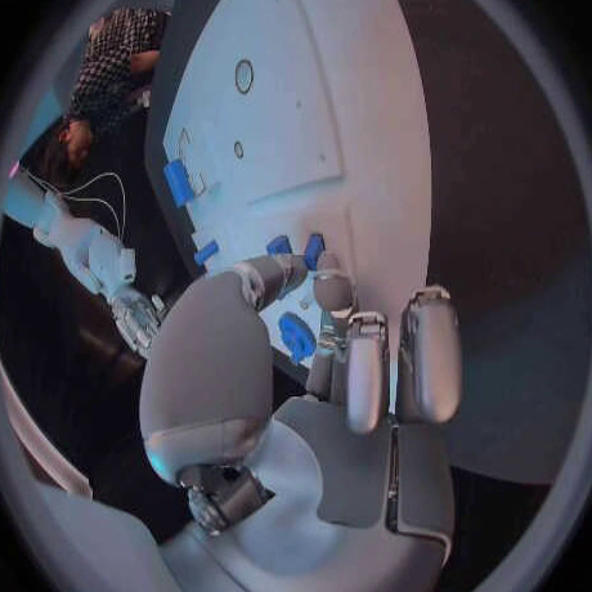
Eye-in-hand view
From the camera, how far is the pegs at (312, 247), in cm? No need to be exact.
12 cm
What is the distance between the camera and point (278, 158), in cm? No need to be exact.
11 cm
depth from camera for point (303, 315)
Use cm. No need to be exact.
21 cm
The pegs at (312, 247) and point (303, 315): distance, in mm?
99 mm
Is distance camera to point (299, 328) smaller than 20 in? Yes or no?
yes
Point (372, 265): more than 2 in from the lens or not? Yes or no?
yes
